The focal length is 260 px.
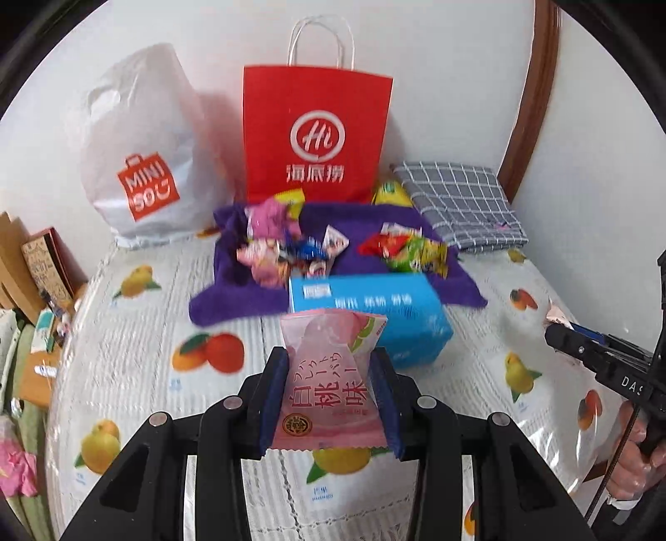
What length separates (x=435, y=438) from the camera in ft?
0.186

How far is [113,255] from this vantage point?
334 millimetres

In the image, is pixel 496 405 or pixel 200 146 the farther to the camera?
pixel 200 146

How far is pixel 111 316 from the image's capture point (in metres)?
0.251

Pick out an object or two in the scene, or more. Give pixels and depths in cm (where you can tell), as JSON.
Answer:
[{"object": "brown boxes", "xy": [37, 266]}, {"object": "blue tissue pack", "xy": [411, 316], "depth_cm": 23.3}, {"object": "purple towel", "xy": [233, 300], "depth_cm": 26.3}, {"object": "pink peach-flavour snack packet", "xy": [327, 391], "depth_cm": 9.8}]

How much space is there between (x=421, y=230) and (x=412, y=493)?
1.313 ft

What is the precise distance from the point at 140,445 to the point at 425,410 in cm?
8.6

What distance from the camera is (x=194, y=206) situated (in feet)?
1.122

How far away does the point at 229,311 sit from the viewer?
267mm

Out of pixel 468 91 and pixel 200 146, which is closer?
pixel 200 146

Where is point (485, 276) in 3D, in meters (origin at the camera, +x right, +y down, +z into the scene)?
(0.278, -0.022, 0.394)

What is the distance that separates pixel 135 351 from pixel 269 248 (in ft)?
0.669

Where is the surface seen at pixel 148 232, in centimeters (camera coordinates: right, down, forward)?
(-29.9, -9.5, 34.0)

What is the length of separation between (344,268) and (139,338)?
28.8cm

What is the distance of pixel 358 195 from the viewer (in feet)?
1.433

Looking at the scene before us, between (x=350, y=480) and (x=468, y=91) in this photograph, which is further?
(x=468, y=91)

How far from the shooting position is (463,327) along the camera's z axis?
0.307 metres

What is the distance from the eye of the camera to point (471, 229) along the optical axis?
44.1cm
